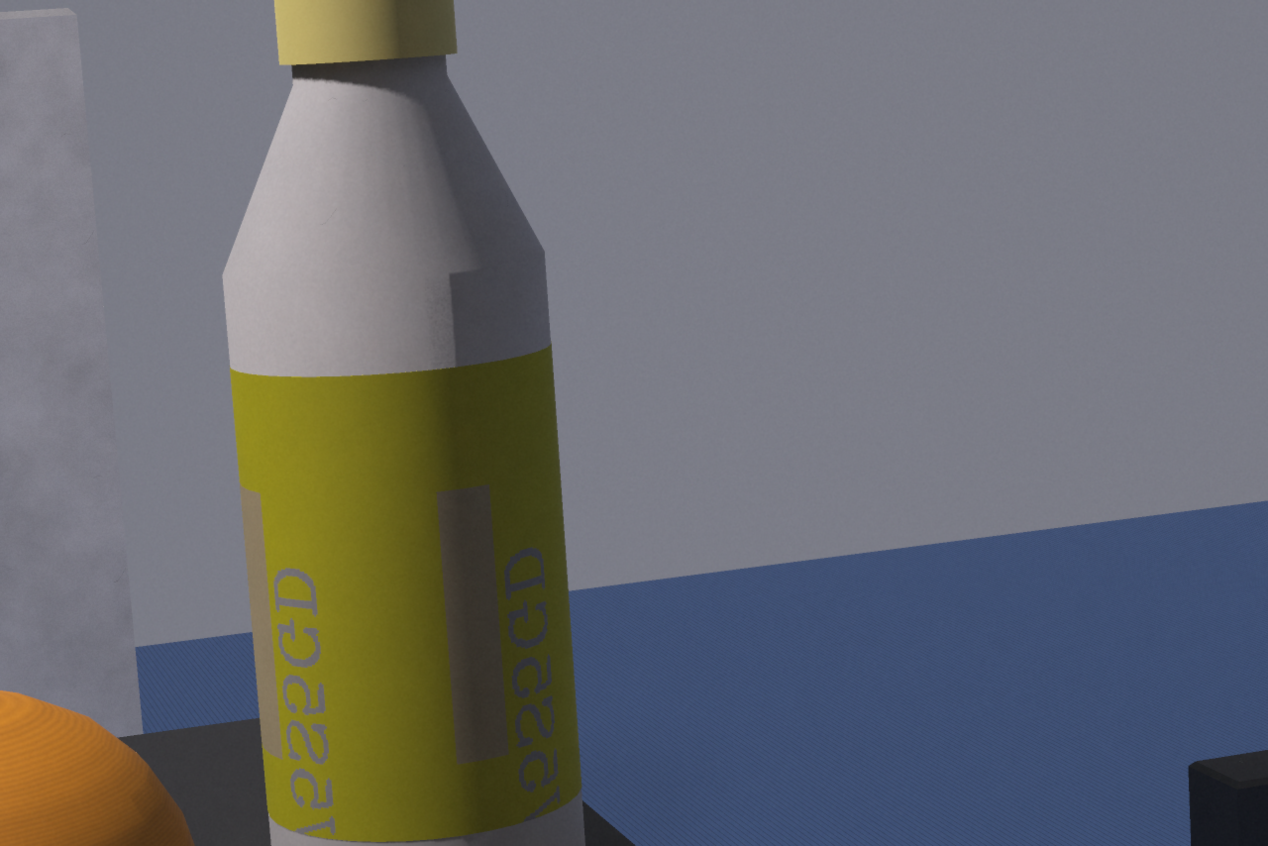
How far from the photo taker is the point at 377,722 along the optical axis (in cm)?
46.5

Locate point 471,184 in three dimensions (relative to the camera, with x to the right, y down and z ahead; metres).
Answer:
(-0.027, -0.039, 0.466)

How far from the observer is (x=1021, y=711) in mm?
4078

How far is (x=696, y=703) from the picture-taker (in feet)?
13.923

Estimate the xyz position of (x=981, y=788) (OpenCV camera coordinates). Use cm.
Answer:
(45.6, 47.9, 370.8)

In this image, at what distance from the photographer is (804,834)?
3.554m

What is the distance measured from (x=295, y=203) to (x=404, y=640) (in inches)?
2.90

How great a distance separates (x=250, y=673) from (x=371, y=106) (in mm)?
4236

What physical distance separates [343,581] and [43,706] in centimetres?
9.1

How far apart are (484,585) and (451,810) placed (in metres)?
0.038

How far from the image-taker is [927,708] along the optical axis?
4128 millimetres

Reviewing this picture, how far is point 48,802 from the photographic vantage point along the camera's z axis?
35.8 centimetres

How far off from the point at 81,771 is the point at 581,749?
3.686m

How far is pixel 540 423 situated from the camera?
474 mm

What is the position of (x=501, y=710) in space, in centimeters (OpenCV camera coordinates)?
(-2.2, 4.8, 47.0)

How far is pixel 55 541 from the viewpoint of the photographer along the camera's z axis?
1572 mm

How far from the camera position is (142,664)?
4.748 meters

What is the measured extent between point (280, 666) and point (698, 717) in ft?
12.179
